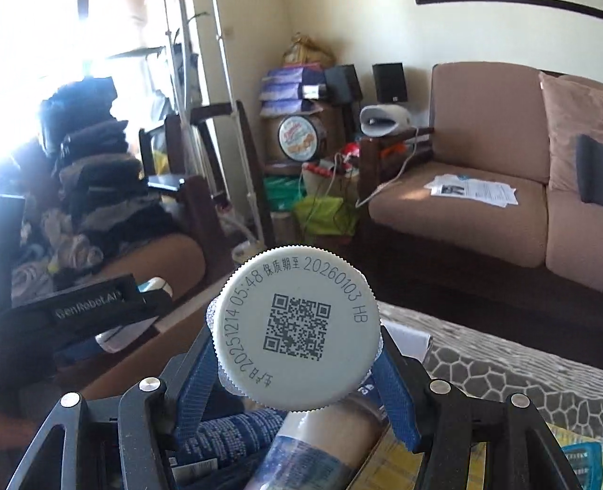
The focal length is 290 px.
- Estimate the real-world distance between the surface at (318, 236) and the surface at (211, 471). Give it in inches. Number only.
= 45.1
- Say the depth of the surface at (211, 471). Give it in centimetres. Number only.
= 15.6
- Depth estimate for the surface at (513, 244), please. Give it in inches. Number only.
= 25.1
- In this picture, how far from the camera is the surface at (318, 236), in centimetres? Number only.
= 127.6
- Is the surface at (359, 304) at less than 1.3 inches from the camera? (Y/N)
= N.
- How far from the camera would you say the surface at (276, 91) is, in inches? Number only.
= 57.8
